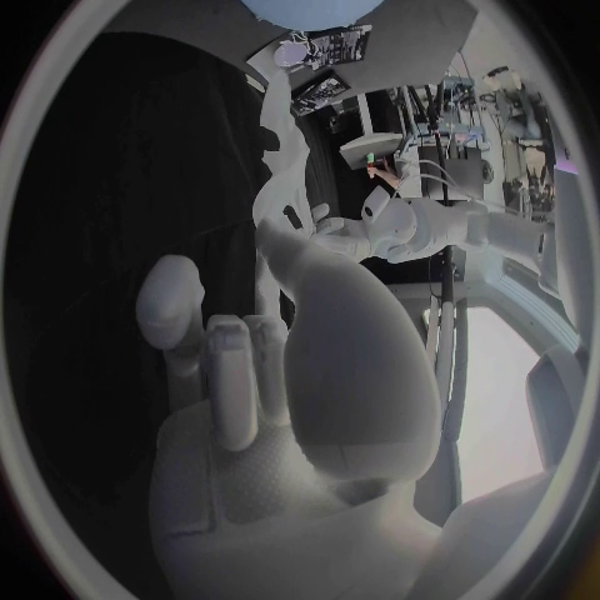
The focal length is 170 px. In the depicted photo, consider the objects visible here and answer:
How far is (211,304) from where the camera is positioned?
1.891 feet

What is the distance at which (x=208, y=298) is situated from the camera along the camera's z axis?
1.835ft
